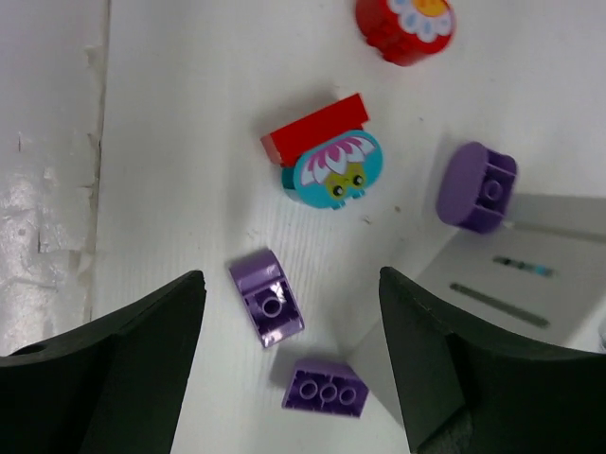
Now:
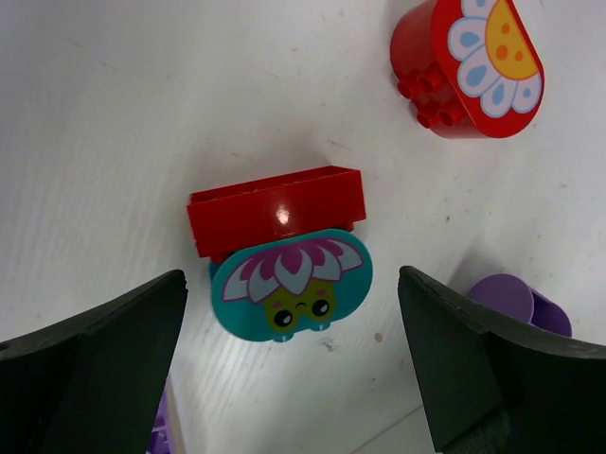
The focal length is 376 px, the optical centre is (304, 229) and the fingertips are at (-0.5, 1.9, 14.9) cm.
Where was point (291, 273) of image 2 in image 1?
[335, 161]
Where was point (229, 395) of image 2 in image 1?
[313, 266]
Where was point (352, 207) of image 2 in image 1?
[360, 115]
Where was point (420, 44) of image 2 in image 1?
[373, 11]
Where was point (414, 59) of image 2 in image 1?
[371, 20]
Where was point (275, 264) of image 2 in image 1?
[325, 158]
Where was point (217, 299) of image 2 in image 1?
[298, 185]
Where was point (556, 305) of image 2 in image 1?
[507, 156]
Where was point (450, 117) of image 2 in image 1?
[402, 49]
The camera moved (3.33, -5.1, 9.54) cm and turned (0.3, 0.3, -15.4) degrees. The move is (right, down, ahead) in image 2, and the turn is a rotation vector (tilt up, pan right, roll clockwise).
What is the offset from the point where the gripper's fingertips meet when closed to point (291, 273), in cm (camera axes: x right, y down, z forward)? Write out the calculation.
Same point in image 1: (335, 161)
Lens distortion: small
Without the rotation = (335, 161) rotated by (-0.3, -0.3, 15.4) degrees = (350, 173)
Disparity in y = 173 - 273 = -100 px
Pixels from centre = 173 - 229 = -56 px
Depth = (focal length * move down - pixels from centre * move ahead) / disparity = (376 * (-5.1) - (-56) * 9.54) / (-100) = (-1917.6 - (-534.24)) / (-100) = -1383.36 / (-100) = 13.8 cm
Right of the camera = (x - centre x) * depth / focal length = (291 - 304) * 13.8 / 376 = -0.5 cm
Down from the camera = (y - centre y) * depth / focal length = (273 - 229) * 13.8 / 376 = 1.6 cm
Offset = (right, down, depth) - fingertips = (-0.5, 1.6, 13.8) - (-0.5, 1.9, 14.9) = (0.0, -0.3, -1.1) cm
Would closing now pinch that exact spot? yes
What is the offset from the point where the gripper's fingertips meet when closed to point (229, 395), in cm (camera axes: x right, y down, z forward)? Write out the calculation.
Same point in image 1: (313, 266)
Lens distortion: small
Without the rotation = (313, 266) rotated by (-0.3, -0.3, 15.4) degrees = (301, 269)
Disparity in y = 269 - 395 = -126 px
Pixels from centre = 269 - 229 = 40 px
Depth = (focal length * move down - pixels from centre * move ahead) / disparity = (376 * (-5.1) - 40 * 9.54) / (-126) = (-1917.6 - 381.6) / (-126) = -2299.2 / (-126) = 18.2 cm
Right of the camera = (x - centre x) * depth / focal length = (229 - 304) * 18.2 / 376 = -3.6 cm
Down from the camera = (y - centre y) * depth / focal length = (395 - 229) * 18.2 / 376 = 8.0 cm
Offset = (right, down, depth) - fingertips = (-3.6, 8.0, 18.2) - (-0.5, 1.9, 14.9) = (-3.1, 6.1, 3.3) cm
Would closing now pinch that exact spot? no
